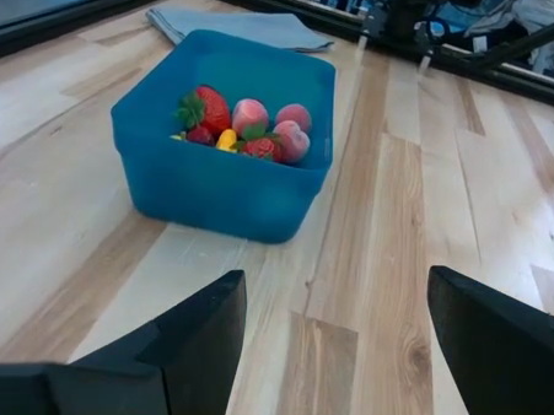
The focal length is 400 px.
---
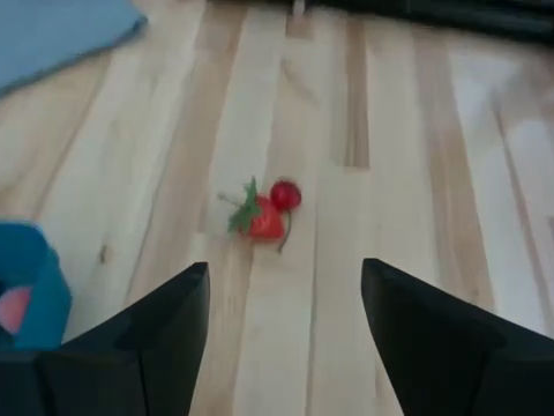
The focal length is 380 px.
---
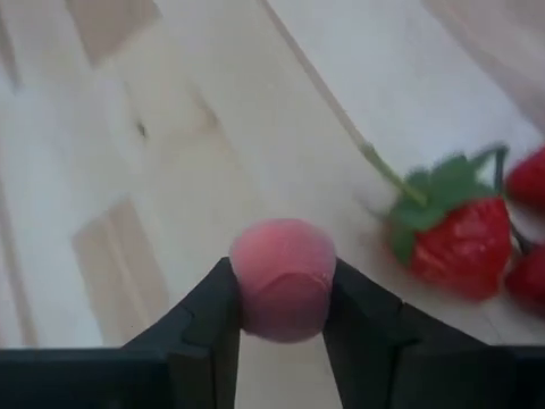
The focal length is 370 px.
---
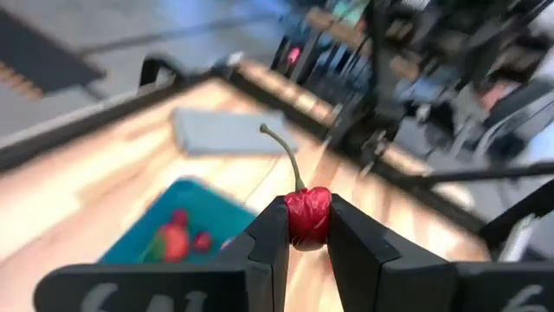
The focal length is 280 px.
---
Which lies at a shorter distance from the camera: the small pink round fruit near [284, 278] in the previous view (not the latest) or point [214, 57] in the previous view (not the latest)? small pink round fruit near [284, 278] in the previous view (not the latest)
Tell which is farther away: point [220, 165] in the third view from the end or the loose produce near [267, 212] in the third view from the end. point [220, 165] in the third view from the end
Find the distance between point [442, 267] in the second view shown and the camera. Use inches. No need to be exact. 11
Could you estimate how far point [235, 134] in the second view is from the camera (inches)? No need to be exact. 13
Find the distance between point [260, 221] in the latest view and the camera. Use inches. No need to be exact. 3
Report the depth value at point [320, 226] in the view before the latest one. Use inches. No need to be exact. 5
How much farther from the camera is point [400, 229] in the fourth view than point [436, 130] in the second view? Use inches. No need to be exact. 7
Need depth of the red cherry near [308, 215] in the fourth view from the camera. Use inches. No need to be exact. 4
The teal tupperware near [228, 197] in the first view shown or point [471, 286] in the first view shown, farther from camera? teal tupperware near [228, 197] in the first view shown
